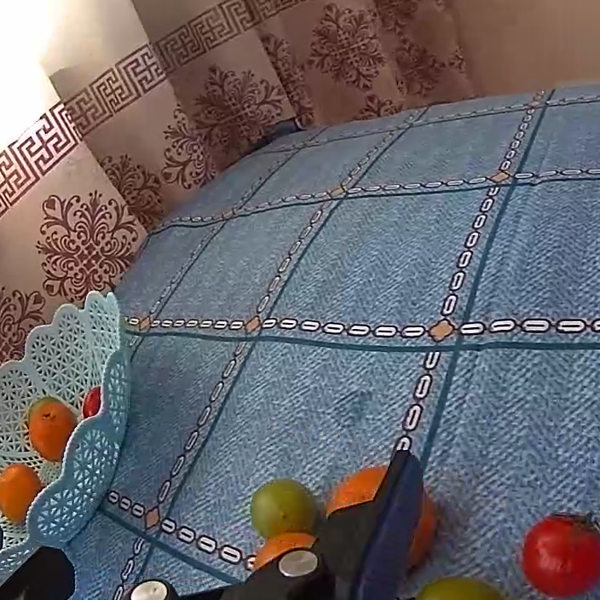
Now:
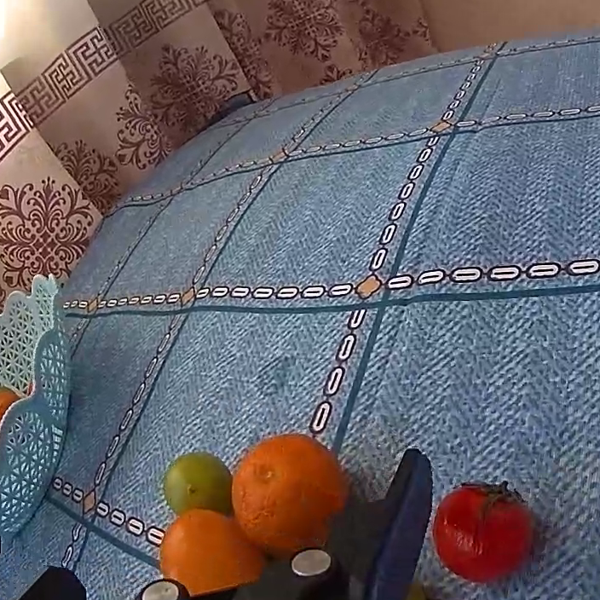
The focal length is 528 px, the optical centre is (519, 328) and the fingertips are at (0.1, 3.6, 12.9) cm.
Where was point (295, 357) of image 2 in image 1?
[371, 392]
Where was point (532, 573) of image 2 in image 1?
out of view
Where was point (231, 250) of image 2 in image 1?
[297, 284]
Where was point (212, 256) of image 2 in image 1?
[277, 288]
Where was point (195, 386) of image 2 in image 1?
[268, 414]
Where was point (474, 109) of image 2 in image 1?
[530, 161]
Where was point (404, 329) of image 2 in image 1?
[479, 373]
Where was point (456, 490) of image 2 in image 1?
[543, 519]
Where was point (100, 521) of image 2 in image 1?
[166, 537]
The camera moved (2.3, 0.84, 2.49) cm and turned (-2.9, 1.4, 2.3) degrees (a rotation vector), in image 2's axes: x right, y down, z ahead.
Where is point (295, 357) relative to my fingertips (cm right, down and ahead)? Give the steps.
In image 1: (371, 392)
Lens distortion: too large to triangulate
Depth ≈ 21.3 cm
Right of the camera ≈ -9.7 cm
Down from the camera ≈ 1.3 cm
From the fingertips = (right, down, depth) − fingertips = (-9.7, 1.3, 21.3) − (0.1, 3.6, 12.9) = (-9.8, -2.3, 8.4) cm
Between the fingers? no
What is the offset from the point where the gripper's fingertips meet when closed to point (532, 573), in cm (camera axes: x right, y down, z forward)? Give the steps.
In image 1: out of view, so can't triangulate
Depth ≈ 13.5 cm
Right of the camera ≈ 0.4 cm
Down from the camera ≈ 6.8 cm
From the fingertips = (right, down, depth) − fingertips = (0.4, 6.8, 13.5) − (0.1, 3.6, 12.9) = (0.3, 3.2, 0.6) cm
Between the fingers? no
